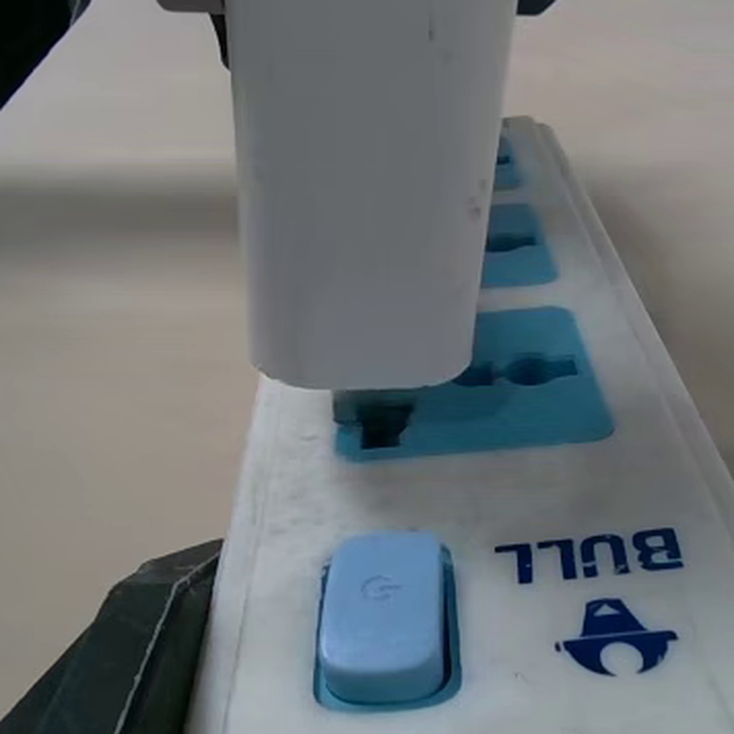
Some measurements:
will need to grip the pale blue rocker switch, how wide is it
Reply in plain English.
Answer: To grasp the pale blue rocker switch, the gripper must open about 1.1 cm.
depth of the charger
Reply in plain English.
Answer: From the lens, the charger is about 7.0 cm away.
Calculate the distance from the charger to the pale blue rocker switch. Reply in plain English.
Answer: Between the charger and the pale blue rocker switch, the distance is 3.7 cm.
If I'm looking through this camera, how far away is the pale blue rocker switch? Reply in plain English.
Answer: The z-distance from the camera to the pale blue rocker switch is 7.0 cm.
